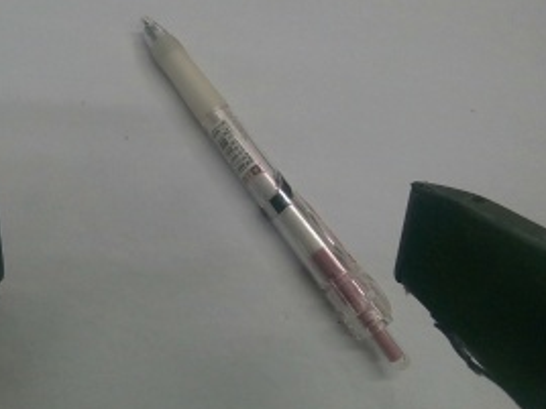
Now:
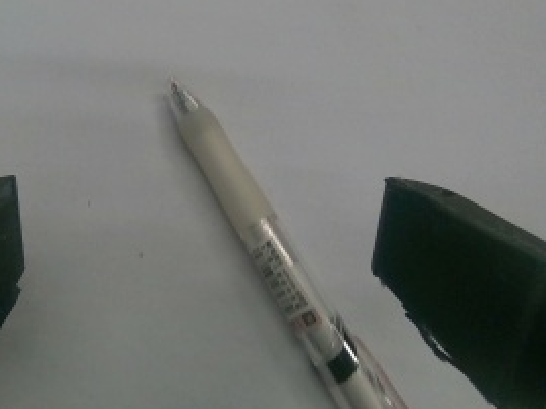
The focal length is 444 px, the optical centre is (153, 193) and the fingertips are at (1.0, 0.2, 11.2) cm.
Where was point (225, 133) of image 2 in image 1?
[187, 53]
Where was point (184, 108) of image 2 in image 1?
[153, 36]
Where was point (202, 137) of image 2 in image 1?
[169, 55]
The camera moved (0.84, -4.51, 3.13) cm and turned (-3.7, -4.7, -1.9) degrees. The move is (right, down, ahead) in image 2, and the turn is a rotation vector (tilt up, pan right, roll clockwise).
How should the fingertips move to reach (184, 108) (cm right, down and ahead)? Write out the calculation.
Match in image 1: (153, 36)
Lens distortion: small
With the camera's turn undone = (153, 36) rotated by (3.7, 4.7, 1.9) degrees = (196, 3)
Parallax in y = 3 − 108 = -105 px
Pixels from centre = 3 − 193 = -190 px
Depth = (focal length × move down − pixels from centre × move ahead) ÷ parallax = (444 × (-4.51) − (-190) × 3.13) ÷ (-105) = (-2002.44 − (-594.7)) ÷ (-105) = -1407.74 ÷ (-105) = 13.4 cm
Right of the camera = (x − centre x) × depth ÷ focal length = (184 − 153) × 13.4 ÷ 444 = 0.9 cm
Down from the camera = (y − centre y) × depth ÷ focal length = (108 − 193) × 13.4 ÷ 444 = -2.6 cm
Offset = (right, down, depth) − fingertips = (0.9, -2.6, 13.4) − (1.0, 0.2, 11.2) = (-0.1, -2.8, 2.2) cm
Between the fingers? no
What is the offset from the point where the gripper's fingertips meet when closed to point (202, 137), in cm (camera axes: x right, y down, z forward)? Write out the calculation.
Match in image 1: (169, 55)
Lens distortion: small
With the camera's turn undone = (169, 55) rotated by (3.7, 4.7, 1.9) degrees = (212, 23)
Parallax in y = 23 − 137 = -114 px
Pixels from centre = 23 − 193 = -170 px
Depth = (focal length × move down − pixels from centre × move ahead) ÷ parallax = (444 × (-4.51) − (-170) × 3.13) ÷ (-114) = (-2002.44 − (-532.1)) ÷ (-114) = -1470.34 ÷ (-114) = 12.9 cm
Right of the camera = (x − centre x) × depth ÷ focal length = (202 − 153) × 12.9 ÷ 444 = 1.4 cm
Down from the camera = (y − centre y) × depth ÷ focal length = (137 − 193) × 12.9 ÷ 444 = -1.6 cm
Offset = (right, down, depth) − fingertips = (1.4, -1.6, 12.9) − (1.0, 0.2, 11.2) = (0.4, -1.8, 1.7) cm
Between the fingers? no
